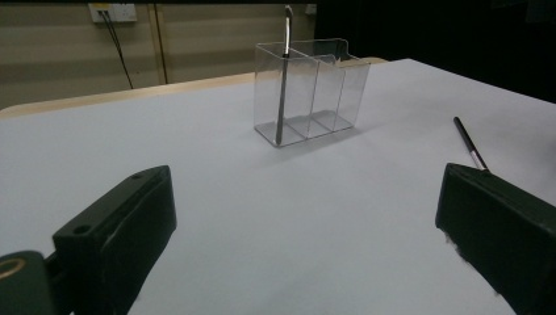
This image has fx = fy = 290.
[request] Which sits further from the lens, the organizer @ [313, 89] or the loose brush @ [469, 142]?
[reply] loose brush
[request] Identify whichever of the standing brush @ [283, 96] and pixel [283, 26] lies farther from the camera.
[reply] pixel [283, 26]
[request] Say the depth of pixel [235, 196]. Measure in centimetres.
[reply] 25.5
